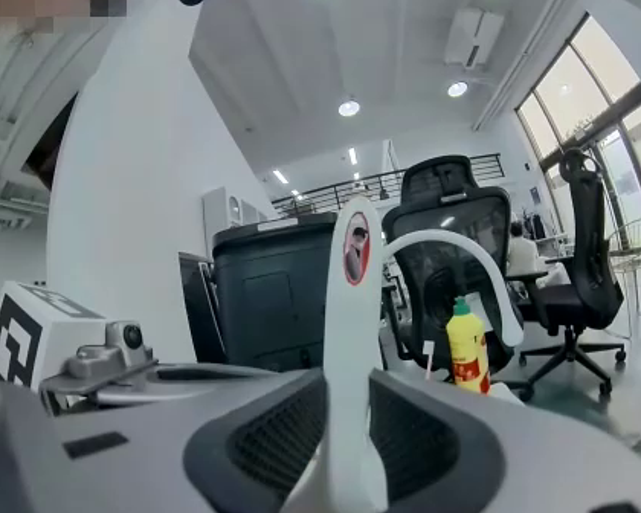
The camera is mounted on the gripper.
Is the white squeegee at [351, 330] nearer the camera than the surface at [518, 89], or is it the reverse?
The white squeegee at [351, 330], it seems.
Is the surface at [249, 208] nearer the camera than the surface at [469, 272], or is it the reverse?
The surface at [469, 272], it seems.
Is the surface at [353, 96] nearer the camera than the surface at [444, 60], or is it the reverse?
The surface at [444, 60], it seems.
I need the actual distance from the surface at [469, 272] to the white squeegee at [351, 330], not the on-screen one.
approx 2.8 feet
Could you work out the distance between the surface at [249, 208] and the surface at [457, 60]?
~16.9 feet
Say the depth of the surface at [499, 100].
I'd say 12.6 feet.
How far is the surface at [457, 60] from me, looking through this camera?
11.4 feet, roughly.
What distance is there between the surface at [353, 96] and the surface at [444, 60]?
Close to 7.2 feet.
